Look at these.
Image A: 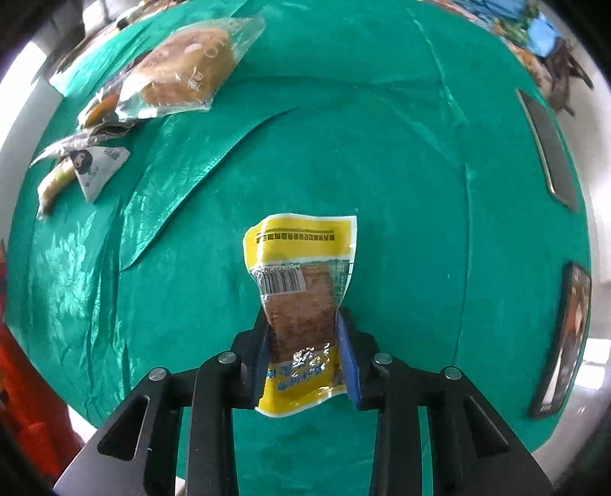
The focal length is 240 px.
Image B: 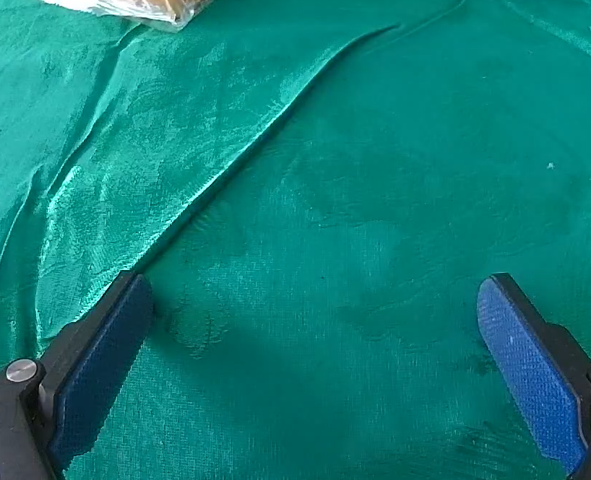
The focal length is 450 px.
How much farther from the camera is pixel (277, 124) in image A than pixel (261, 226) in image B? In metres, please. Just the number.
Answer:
0.038
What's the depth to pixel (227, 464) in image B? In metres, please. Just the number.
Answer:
0.101
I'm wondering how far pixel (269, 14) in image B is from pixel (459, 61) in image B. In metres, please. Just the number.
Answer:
0.083
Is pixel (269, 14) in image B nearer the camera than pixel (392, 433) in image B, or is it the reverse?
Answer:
pixel (392, 433) in image B
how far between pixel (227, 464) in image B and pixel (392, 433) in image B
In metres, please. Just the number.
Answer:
0.041
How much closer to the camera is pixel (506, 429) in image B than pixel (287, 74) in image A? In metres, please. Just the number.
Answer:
0.077
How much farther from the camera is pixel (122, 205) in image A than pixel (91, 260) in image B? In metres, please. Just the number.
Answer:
0.042
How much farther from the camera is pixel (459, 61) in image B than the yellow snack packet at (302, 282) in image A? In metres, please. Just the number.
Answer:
0.048
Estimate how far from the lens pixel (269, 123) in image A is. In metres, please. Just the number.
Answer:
0.168
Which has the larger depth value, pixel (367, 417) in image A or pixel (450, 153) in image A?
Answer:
pixel (450, 153) in image A
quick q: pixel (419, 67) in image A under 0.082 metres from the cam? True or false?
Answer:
False
